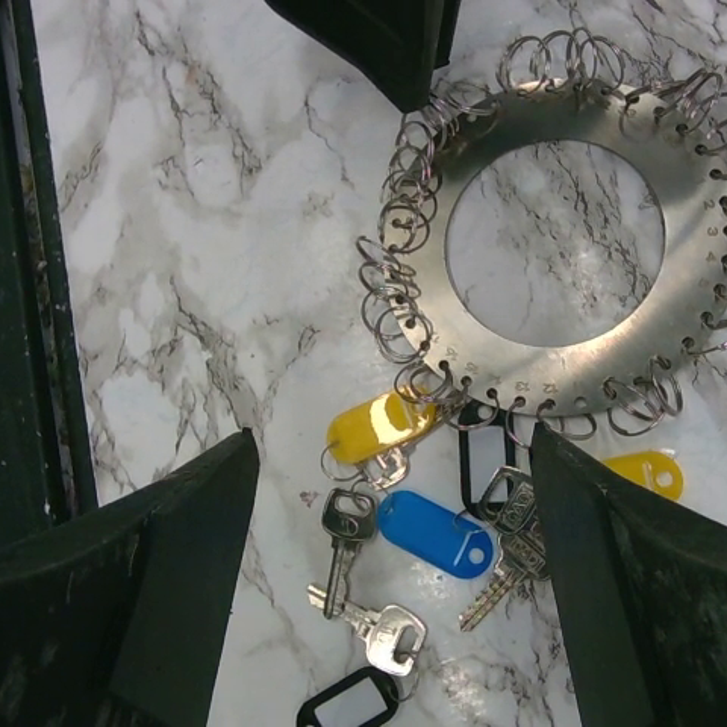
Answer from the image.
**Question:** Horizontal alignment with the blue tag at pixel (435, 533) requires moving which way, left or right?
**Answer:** Right

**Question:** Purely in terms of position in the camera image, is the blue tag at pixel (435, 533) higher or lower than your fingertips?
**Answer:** Lower

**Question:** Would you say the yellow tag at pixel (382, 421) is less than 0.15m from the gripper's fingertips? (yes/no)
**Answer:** Yes

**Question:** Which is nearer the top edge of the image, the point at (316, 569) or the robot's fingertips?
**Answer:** The robot's fingertips

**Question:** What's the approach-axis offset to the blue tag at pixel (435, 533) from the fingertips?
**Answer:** 20mm

